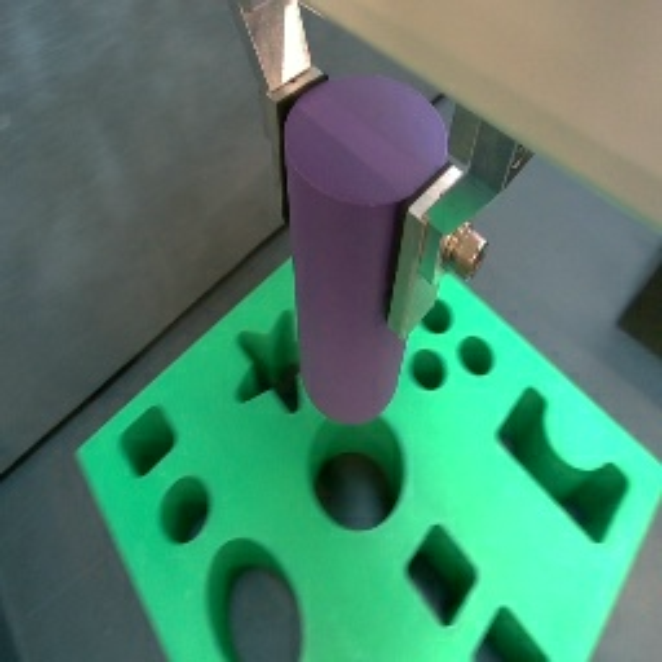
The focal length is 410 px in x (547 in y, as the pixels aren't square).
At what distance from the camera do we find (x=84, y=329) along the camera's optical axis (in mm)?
284

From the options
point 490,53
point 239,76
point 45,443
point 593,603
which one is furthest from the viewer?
point 239,76

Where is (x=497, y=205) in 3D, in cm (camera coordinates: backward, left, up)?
(-37.7, -16.3, 9.0)

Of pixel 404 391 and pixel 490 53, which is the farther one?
pixel 404 391

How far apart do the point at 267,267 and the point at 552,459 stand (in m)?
0.231

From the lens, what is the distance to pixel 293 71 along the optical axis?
13.0 cm

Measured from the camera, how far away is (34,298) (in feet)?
0.879

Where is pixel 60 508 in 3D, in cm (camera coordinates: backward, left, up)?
(-25.8, 16.9, -8.4)

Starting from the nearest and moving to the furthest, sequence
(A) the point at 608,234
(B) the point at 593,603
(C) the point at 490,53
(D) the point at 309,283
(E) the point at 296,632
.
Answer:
(C) the point at 490,53
(D) the point at 309,283
(B) the point at 593,603
(E) the point at 296,632
(A) the point at 608,234

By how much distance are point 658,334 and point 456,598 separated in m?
0.215

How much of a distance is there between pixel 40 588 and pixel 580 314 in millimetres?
401

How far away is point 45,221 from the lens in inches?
10.55

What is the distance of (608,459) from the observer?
216 mm

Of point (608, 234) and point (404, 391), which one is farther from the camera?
point (608, 234)

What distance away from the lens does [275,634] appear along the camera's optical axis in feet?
0.734

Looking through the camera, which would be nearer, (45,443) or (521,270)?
(45,443)

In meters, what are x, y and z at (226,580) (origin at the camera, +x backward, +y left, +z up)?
(-0.220, 0.053, -0.101)

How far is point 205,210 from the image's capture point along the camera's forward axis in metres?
0.324

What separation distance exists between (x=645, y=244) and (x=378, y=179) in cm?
36.0

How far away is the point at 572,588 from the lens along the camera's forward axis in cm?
18.9

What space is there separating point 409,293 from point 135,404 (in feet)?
0.596

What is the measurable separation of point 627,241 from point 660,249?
27mm

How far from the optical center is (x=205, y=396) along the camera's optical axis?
0.237 meters
